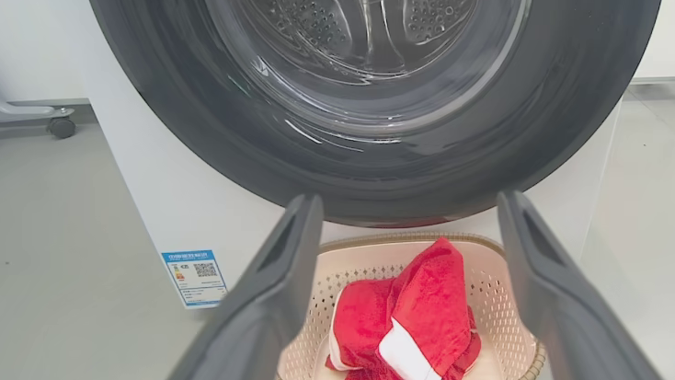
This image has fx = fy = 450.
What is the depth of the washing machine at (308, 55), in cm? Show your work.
Actual size ~ 53.6 cm
Endpoints: (74, 55), (641, 55)
Apparent size = 641 - 74 = 567 px
Distance from the camera = focal length * actual size / apparent size = 450 * 53.6 / 567 = 42.5 cm
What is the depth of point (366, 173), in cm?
47.4
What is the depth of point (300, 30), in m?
0.48
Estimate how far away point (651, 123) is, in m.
1.17
